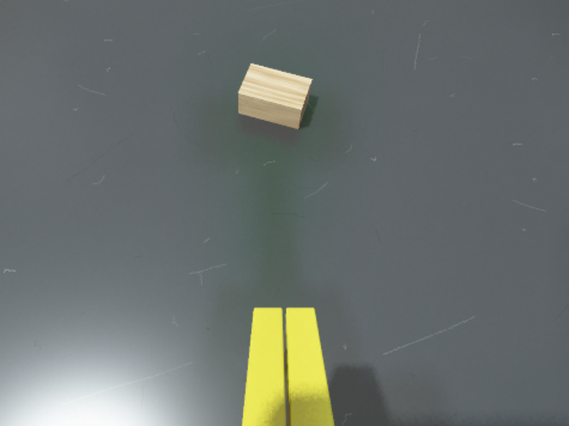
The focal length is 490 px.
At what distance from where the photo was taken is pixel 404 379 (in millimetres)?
197

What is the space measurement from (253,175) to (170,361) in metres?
0.094

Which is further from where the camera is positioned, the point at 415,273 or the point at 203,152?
the point at 203,152

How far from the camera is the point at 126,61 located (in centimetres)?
26.5

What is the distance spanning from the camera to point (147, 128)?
0.245 m

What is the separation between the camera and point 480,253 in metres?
0.225

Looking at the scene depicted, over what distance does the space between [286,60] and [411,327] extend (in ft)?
0.520

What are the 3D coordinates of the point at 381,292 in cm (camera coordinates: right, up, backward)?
(4.2, -3.5, -21.3)

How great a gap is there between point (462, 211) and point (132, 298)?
15.7cm

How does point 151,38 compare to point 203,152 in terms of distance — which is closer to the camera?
point 203,152

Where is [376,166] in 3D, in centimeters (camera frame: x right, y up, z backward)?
(4.6, 2.3, -24.4)

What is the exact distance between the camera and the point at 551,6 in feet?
1.014

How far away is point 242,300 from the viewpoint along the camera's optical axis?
0.679ft

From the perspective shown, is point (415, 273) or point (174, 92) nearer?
point (415, 273)

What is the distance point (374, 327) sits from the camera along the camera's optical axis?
20.6 cm

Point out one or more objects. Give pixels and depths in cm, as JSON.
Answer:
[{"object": "block", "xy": [273, 96], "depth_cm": 24.0}]

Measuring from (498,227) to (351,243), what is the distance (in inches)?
2.82

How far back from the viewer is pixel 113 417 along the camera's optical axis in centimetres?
18.2
